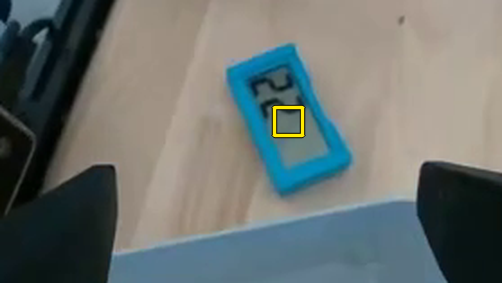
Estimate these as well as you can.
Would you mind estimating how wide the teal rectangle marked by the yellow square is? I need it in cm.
3.4 centimeters
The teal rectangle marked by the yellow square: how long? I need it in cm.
6.3 centimeters
